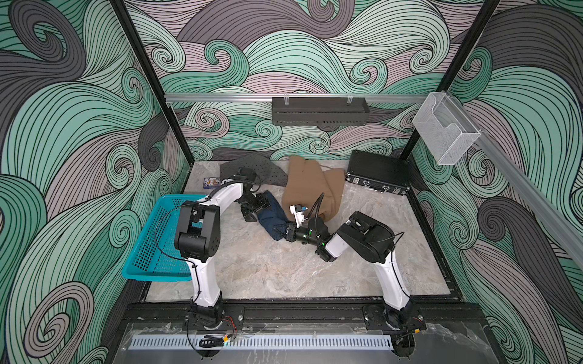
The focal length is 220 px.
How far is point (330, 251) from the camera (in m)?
0.755
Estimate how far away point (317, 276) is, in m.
0.842
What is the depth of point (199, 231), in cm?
54.5
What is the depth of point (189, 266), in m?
0.561
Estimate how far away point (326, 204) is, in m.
0.996
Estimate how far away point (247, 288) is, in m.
0.819
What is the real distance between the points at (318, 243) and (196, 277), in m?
0.412
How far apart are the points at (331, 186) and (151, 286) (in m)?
0.864
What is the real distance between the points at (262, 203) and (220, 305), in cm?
36.0
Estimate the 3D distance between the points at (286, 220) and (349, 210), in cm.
30.4
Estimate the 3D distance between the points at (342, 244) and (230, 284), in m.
0.453
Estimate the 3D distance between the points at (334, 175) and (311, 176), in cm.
11.8
